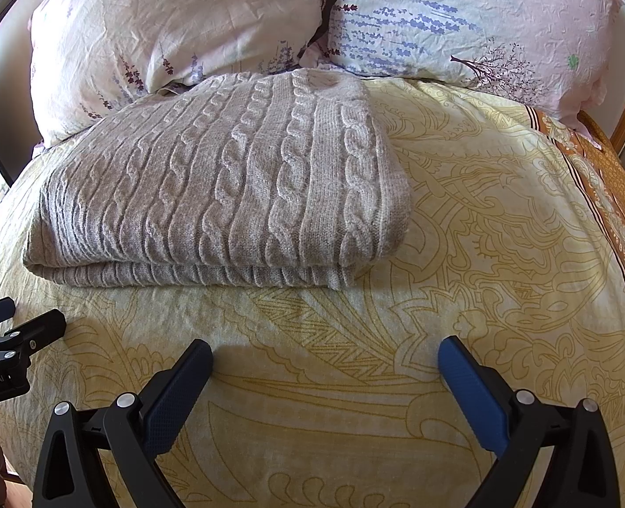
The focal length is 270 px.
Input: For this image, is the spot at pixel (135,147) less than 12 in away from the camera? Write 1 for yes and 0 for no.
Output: 1
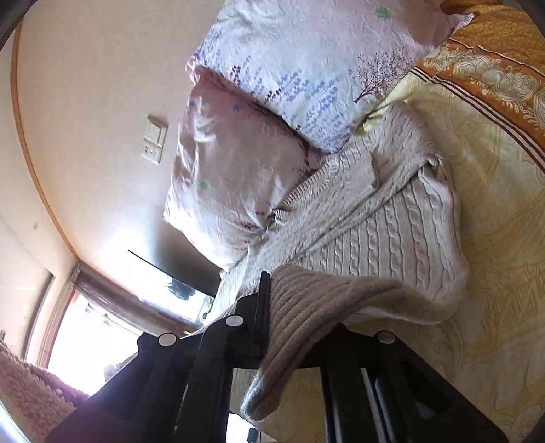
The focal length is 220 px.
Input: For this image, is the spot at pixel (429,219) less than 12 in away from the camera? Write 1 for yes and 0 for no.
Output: 1
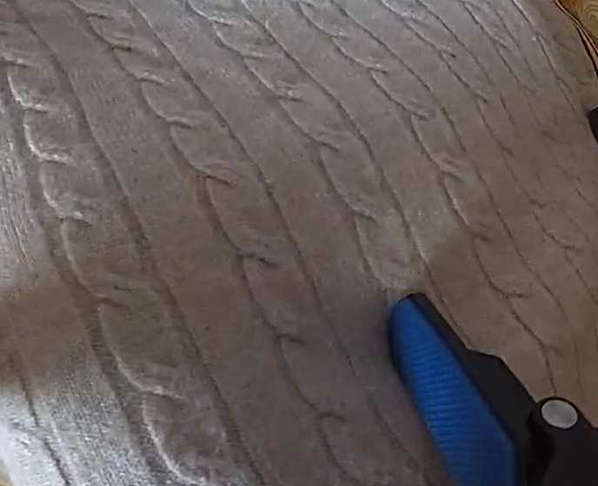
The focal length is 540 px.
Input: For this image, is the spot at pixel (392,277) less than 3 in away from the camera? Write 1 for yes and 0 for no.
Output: 0
